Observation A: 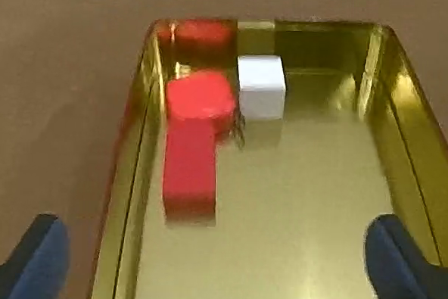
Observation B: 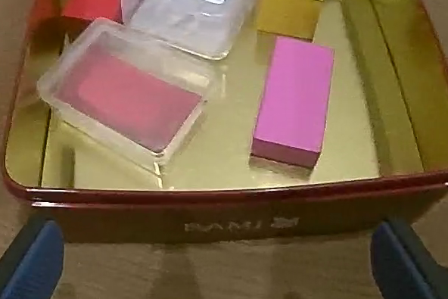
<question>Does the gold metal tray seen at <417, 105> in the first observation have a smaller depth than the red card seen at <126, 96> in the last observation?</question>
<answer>nope</answer>
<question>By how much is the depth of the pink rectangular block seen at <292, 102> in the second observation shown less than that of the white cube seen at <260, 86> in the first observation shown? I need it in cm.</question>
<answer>13.2</answer>
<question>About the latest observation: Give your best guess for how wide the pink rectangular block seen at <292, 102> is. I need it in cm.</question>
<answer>2.8</answer>
